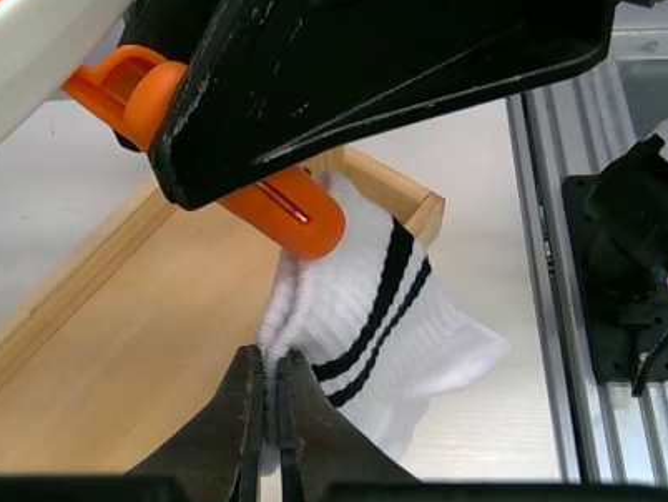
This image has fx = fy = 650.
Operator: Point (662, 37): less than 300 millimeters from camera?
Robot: No.
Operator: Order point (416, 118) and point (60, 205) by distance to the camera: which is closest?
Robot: Point (416, 118).
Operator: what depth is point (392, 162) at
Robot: Roughly 656 millimeters.
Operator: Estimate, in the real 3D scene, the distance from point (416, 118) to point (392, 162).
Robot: Roughly 545 millimeters.
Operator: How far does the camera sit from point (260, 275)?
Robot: Roughly 587 millimeters.
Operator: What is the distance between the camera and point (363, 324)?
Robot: Roughly 151 millimeters.
